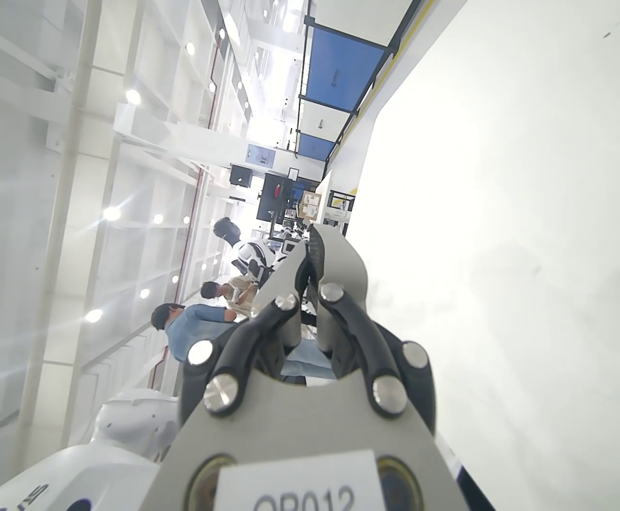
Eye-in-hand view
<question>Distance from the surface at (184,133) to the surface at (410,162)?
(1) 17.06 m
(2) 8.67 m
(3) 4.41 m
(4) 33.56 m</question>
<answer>3</answer>
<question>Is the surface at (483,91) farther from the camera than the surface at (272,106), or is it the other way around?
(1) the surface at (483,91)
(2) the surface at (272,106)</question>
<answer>2</answer>
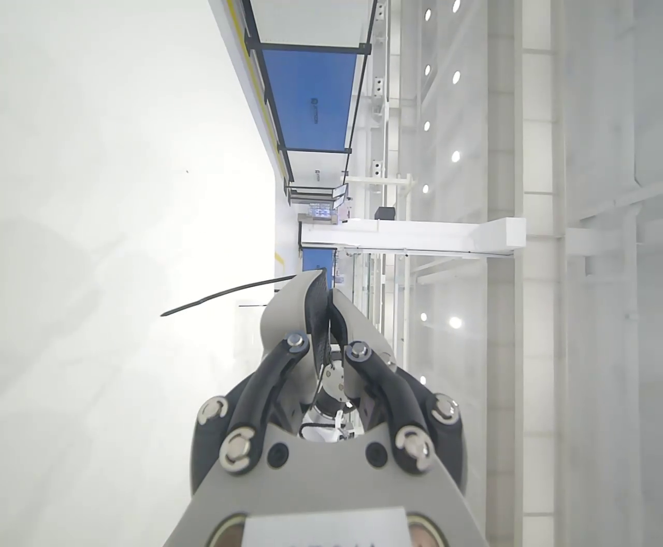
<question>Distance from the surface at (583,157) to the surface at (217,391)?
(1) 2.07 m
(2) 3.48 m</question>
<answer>2</answer>
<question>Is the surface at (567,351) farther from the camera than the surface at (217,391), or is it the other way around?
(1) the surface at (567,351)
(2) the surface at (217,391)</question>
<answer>1</answer>
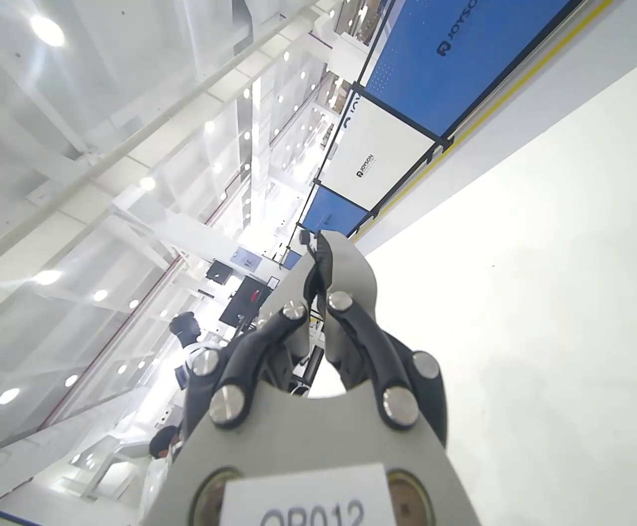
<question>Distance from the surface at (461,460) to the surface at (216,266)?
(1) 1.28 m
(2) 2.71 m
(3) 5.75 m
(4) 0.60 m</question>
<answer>3</answer>
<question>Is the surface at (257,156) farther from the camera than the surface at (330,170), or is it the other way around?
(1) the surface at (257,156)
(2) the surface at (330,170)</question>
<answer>1</answer>
